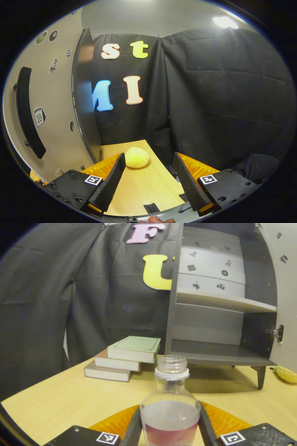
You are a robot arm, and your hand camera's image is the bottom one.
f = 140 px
### distance camera pixel (251, 356)
Options: 117.8 centimetres | 65.6 centimetres | 36.5 centimetres
36.5 centimetres

### How far is pixel (205, 320) to the pink-and-white label at (171, 438)?
Options: 15.6 centimetres | 30.2 centimetres | 8.0 centimetres | 58.5 centimetres
58.5 centimetres

### Relative to the pink-and-white label at (171, 438), how far back does pixel (221, 363) sit?
Options: 13.6 centimetres | 24.1 centimetres | 42.8 centimetres | 7.7 centimetres
24.1 centimetres

### I'd like the distance from the camera to pixel (94, 292).
Options: 139.1 centimetres | 83.7 centimetres | 231.2 centimetres
83.7 centimetres

### Distance of pixel (201, 283) from the lens?
Options: 94.3 centimetres | 58.4 centimetres
58.4 centimetres

### Tell me whether pixel (62, 306) is closer to the camera than pixel (205, 320).
Options: Yes | No
No

### Estimate the real-world distance between pixel (221, 363) and pixel (201, 283).
Options: 68.2 centimetres | 46.4 centimetres
46.4 centimetres

